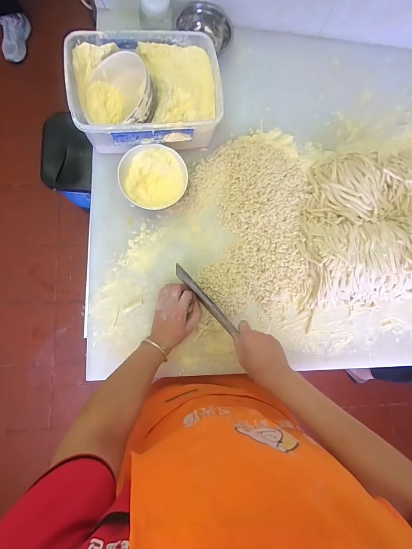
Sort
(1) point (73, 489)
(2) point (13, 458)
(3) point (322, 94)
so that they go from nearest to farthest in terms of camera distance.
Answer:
(1) point (73, 489)
(3) point (322, 94)
(2) point (13, 458)

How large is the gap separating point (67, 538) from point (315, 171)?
764 millimetres

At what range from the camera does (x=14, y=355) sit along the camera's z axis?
1.268 m

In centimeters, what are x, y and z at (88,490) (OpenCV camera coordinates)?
(-11.2, 20.6, 25.7)

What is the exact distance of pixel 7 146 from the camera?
50.83 inches

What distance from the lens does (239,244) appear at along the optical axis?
25.29 inches

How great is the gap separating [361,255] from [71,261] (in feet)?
4.167

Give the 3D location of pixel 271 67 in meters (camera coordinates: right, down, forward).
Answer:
(0.173, -0.550, 0.717)

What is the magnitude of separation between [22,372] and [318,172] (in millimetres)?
1472

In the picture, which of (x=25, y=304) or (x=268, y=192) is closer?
(x=268, y=192)

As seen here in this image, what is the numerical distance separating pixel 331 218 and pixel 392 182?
17.8 centimetres

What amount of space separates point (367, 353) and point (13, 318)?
1467 mm

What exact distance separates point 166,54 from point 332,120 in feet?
1.454

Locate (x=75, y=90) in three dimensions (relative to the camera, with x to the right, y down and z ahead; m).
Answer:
(-0.269, -0.380, 0.556)

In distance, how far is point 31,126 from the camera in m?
1.324

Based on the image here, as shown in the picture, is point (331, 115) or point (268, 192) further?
point (331, 115)

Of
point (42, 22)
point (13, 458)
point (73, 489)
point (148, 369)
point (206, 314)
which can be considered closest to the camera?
point (73, 489)

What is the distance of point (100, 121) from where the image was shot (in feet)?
1.951

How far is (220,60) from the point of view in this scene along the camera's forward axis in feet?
2.278

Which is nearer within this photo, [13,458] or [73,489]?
[73,489]

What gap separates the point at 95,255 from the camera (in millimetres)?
611

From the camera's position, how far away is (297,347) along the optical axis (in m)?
0.648

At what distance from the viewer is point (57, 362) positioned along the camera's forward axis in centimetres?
128.7
